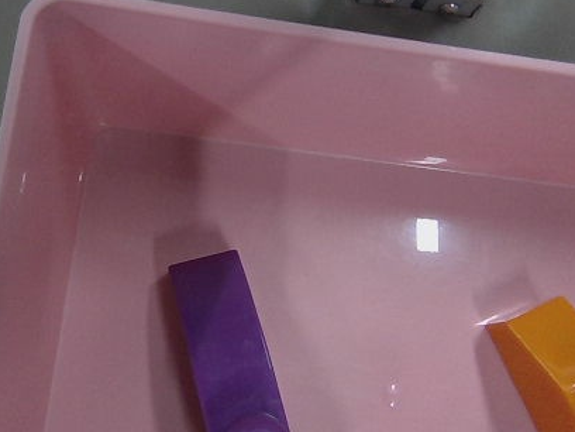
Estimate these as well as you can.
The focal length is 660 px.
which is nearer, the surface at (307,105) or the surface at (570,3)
The surface at (307,105)

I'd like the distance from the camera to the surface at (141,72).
259 millimetres

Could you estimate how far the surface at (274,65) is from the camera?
246 millimetres

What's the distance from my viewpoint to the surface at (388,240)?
320 millimetres

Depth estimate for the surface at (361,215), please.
321 millimetres

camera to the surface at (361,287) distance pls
313 millimetres

